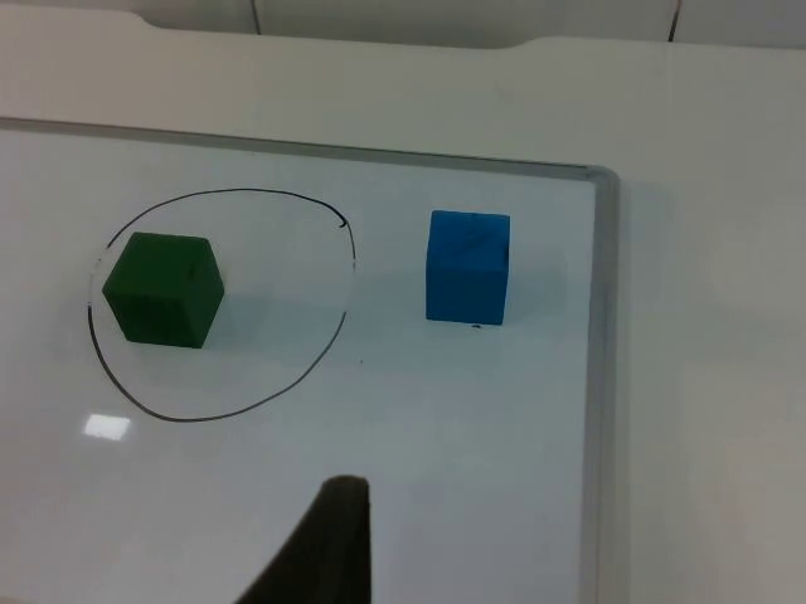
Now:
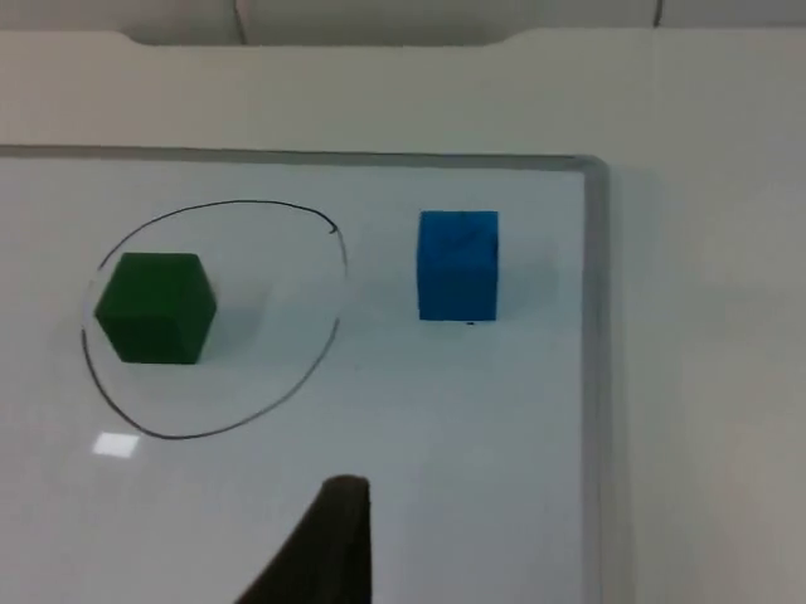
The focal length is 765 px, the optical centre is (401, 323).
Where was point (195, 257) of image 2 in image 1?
[206, 241]
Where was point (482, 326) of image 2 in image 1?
[489, 330]
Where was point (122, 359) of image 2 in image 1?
[128, 338]
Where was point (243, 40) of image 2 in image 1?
[258, 30]
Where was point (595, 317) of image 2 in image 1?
[599, 327]
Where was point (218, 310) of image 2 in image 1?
[225, 296]
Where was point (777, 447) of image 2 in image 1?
[773, 465]
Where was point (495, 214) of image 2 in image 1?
[507, 218]
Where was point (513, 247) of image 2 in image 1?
[521, 252]
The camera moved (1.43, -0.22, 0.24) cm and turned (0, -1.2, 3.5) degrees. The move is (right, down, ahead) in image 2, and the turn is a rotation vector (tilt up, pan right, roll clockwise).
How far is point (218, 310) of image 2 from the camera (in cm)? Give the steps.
Same point in image 1: (225, 296)
Lens distortion: small
Without the rotation = (225, 296) rotated by (0, 1.2, -3.5) degrees = (240, 306)
Parallax in x = 240 - 218 = 22 px
Pixels from centre = 240 - 401 = -161 px
Depth = (focal length · move right - pixels from centre · move ahead) / parallax = (765 · 1.43 - (-161) · 0.24) / 22 = (1093.95 - (-38.64)) / 22 = 1132.59 / 22 = 51.5 cm
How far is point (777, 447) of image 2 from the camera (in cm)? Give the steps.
Same point in image 1: (773, 465)
Lens distortion: small
Without the rotation = (773, 465) rotated by (0, 1.2, -3.5) degrees = (801, 443)
Parallax in x = 801 - 777 = 24 px
Pixels from centre = 801 - 401 = 400 px
Depth = (focal length · move right - pixels from centre · move ahead) / parallax = (765 · 1.43 - 400 · 0.24) / 24 = (1093.95 - 96) / 24 = 997.95 / 24 = 41.6 cm
